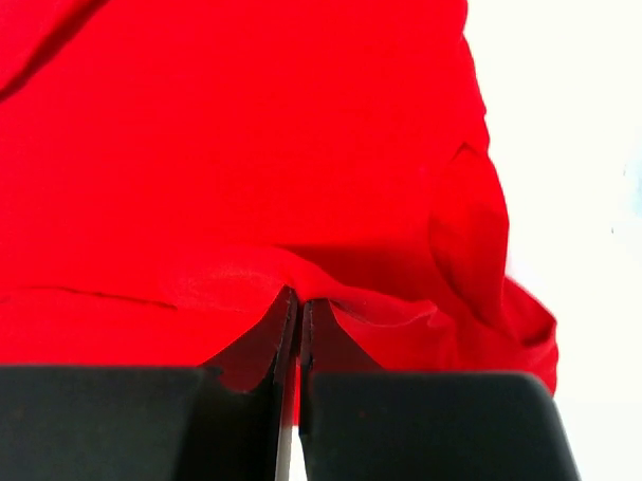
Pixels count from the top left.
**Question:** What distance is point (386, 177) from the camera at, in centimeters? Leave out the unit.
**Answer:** 25.5

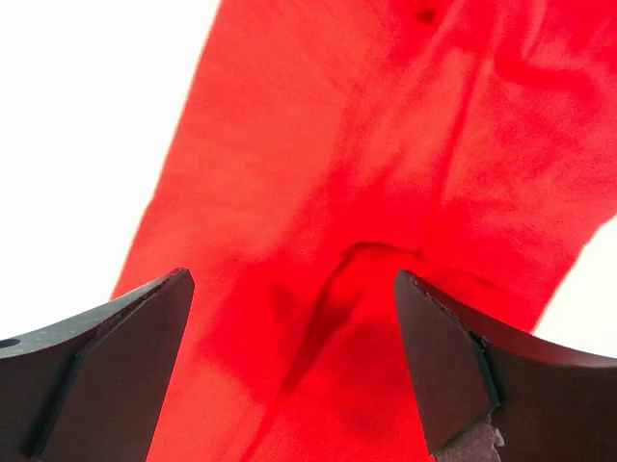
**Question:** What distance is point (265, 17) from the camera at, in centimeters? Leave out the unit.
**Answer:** 21.3

